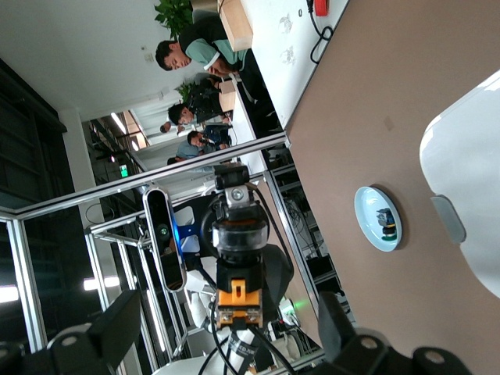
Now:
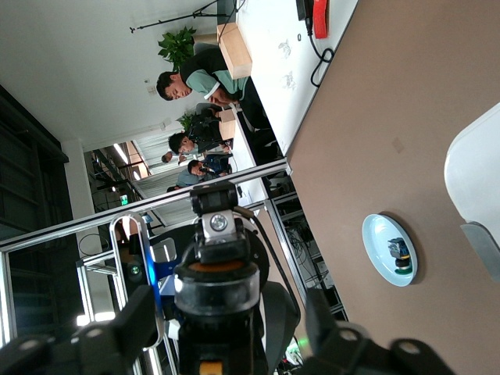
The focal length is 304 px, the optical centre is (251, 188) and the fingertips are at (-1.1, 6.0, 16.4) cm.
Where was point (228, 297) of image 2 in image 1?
[248, 240]
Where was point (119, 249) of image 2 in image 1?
[150, 214]
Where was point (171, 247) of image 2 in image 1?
[190, 213]
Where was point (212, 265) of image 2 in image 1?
[236, 221]
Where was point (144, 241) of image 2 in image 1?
[170, 208]
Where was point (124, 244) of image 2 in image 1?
[153, 210]
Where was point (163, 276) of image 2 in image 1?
[183, 237]
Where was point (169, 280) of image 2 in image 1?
[188, 240]
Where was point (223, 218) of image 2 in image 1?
[240, 191]
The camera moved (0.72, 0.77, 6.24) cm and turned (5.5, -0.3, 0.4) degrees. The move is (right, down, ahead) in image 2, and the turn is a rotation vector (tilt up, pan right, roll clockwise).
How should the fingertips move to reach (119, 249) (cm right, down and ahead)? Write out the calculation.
Same point in image 1: (150, 214)
Lens distortion: small
Without the rotation = (150, 214) rotated by (-5.5, 0.3, -0.4) degrees = (151, 244)
Parallax in x = 151 - 119 = 32 px
Pixels from centre = 151 - 251 = -100 px
Depth = (focal length * move right - pixels from centre * move ahead) / parallax = (304 * 0.72 - (-100) * 6.24) / 32 = (218.88 - (-624)) / 32 = 842.88 / 32 = 26.3 cm
Right of the camera ≈ -11.6 cm
Down from the camera ≈ 5.3 cm
From the fingertips = (right, down, depth) - fingertips = (-11.6, 5.3, 26.3) - (-1.1, 6.0, 16.4) = (-10.5, -0.7, 9.9) cm
If I closed now, would that point be between the fingertips? no
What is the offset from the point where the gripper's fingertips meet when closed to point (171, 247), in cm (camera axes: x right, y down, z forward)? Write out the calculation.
Same point in image 1: (190, 213)
Lens distortion: small
Without the rotation = (190, 213) rotated by (-5.5, 0.3, -0.4) degrees = (191, 243)
Parallax in x = 191 - 171 = 20 px
Pixels from centre = 191 - 251 = -60 px
Depth = (focal length * move right - pixels from centre * move ahead) / parallax = (304 * 0.72 - (-60) * 6.24) / 20 = (218.88 - (-374.4)) / 20 = 593.28 / 20 = 29.7 cm
Right of the camera = (x - centre x) * depth / focal length = (171 - 251) * 29.7 / 304 = -7.8 cm
Down from the camera = (y - centre y) * depth / focal length = (247 - 188) * 29.7 / 304 = 5.8 cm
From the fingertips = (right, down, depth) - fingertips = (-7.8, 5.8, 29.7) - (-1.1, 6.0, 16.4) = (-6.7, -0.2, 13.3) cm
If I closed now, would that point be between the fingertips? no
